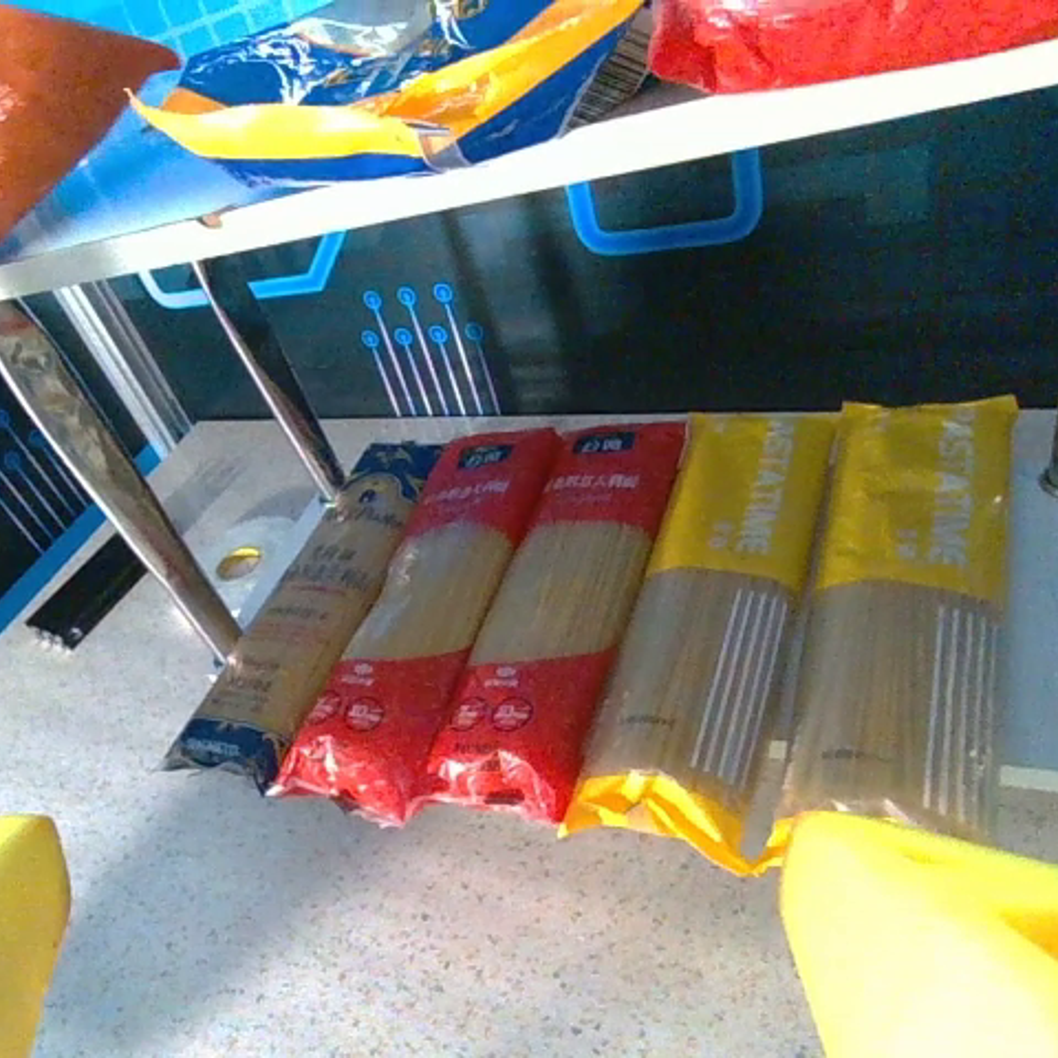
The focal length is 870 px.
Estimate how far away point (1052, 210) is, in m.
0.500
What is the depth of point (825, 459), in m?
0.488
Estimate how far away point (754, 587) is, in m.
0.426
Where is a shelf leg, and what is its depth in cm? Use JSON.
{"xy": [36, 373], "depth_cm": 42.7}
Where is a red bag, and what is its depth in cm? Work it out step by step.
Pixel: (717, 45)
Edge pixels: (651, 46), (1021, 46)
Size in the image = 1021 − 651 = 370 px
Actual size ≈ 7.6 cm
Distance from the camera = focal length × actual size ÷ size in the image = 870 × 7.6 ÷ 370 = 17.9 cm
